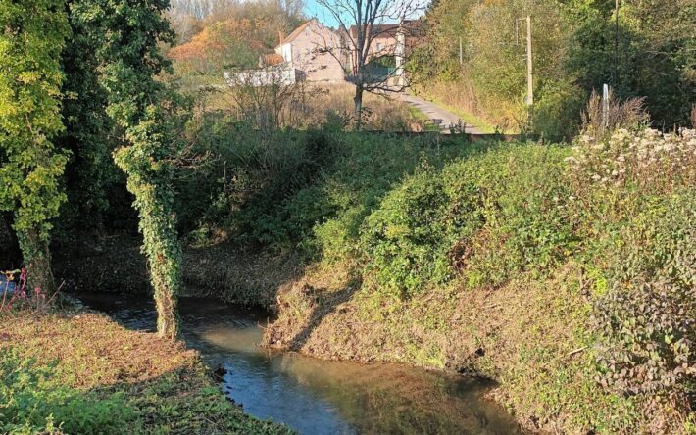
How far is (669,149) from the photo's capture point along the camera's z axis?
10.4m

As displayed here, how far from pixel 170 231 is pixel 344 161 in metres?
7.02

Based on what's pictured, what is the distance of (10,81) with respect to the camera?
11633 millimetres

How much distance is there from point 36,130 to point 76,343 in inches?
191

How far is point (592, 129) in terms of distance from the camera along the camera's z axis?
13484 millimetres

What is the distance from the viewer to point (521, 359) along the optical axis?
973 cm

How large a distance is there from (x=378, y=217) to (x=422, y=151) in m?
3.15

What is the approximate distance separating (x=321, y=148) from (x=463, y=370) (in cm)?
944

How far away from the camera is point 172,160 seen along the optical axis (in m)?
11.2

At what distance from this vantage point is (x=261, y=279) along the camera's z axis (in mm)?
15977

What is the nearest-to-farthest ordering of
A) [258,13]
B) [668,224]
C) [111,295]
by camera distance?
[668,224], [111,295], [258,13]

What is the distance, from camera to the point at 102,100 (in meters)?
15.3

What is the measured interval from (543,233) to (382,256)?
3550mm

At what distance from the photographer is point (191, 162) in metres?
17.8

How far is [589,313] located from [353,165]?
9.12 metres

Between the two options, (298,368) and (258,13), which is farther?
(258,13)

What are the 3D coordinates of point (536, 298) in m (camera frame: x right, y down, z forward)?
(3.53, 1.51, 10.73)

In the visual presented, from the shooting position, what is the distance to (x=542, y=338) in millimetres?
9891

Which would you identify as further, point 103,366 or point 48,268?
point 48,268

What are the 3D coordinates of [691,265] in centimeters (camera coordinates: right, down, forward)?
(469, 66, 783)

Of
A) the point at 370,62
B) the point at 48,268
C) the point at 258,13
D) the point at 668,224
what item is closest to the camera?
the point at 668,224

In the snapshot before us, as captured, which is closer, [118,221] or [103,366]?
[103,366]

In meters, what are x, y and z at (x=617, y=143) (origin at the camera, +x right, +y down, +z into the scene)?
(5.35, -1.47, 11.41)
